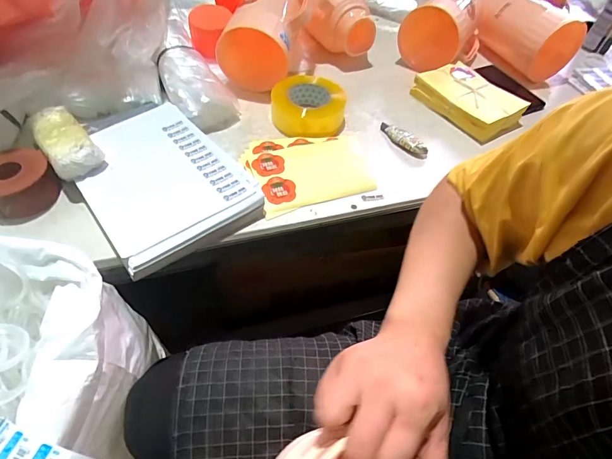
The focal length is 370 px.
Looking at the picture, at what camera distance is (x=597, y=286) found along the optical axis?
0.232 meters

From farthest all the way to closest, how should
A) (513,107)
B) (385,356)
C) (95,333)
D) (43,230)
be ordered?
1. (513,107)
2. (43,230)
3. (95,333)
4. (385,356)

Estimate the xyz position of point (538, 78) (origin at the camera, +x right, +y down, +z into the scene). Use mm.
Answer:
(534, -347, 850)

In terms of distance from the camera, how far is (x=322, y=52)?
0.827m

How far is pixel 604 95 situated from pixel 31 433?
50.7cm

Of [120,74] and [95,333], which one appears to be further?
[120,74]

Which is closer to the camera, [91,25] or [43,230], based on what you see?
[43,230]

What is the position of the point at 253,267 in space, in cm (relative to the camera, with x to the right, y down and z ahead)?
(-11.0, 7.8, 77.0)

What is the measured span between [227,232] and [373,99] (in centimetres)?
44.1

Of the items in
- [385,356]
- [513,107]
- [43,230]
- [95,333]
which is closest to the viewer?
[385,356]

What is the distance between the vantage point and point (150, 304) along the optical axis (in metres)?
0.776

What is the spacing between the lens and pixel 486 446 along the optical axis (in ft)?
1.122

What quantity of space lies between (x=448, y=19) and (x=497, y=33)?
115 millimetres

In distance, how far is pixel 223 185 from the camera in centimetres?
55.3

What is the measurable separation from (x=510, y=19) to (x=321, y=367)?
2.884 feet

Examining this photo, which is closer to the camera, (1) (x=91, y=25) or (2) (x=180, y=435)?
(2) (x=180, y=435)

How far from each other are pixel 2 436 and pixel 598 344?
1.485ft

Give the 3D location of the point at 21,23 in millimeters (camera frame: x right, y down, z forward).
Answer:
(-432, -313, 562)

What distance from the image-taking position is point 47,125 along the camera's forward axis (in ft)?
1.851

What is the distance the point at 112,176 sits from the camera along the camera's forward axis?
555 mm

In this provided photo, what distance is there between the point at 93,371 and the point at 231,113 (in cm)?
49.3

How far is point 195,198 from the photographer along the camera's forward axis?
0.538 metres

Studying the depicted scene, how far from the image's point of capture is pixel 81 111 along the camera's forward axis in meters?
0.675
